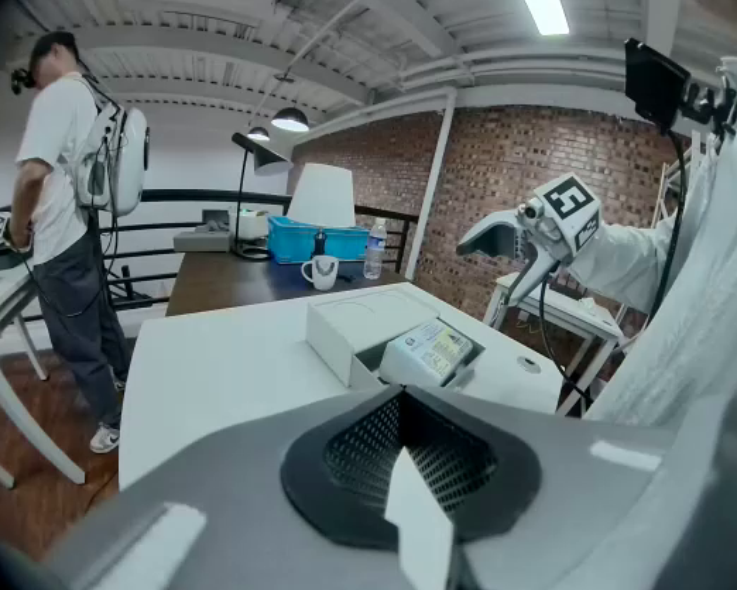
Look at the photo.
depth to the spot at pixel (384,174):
2.71 m
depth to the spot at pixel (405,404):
0.10 m
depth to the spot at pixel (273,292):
0.57 m
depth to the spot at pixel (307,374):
0.33 m
